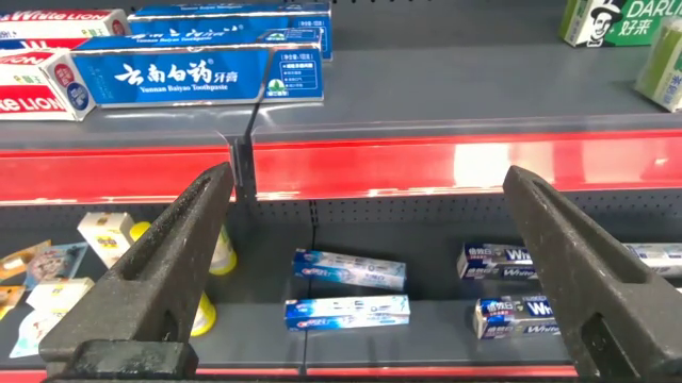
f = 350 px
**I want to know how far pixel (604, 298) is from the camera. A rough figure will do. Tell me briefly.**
Roughly 8 centimeters from the viewpoint.

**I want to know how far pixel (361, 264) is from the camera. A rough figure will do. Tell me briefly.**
Roughly 63 centimeters from the viewpoint.

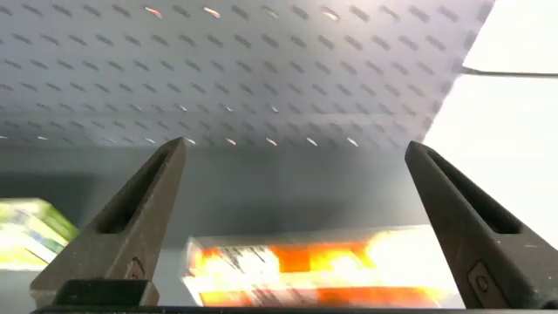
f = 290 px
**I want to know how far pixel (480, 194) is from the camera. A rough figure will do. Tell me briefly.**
Roughly 9 centimeters from the viewpoint.

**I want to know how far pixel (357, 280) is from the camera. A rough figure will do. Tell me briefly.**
Roughly 21 centimeters from the viewpoint.

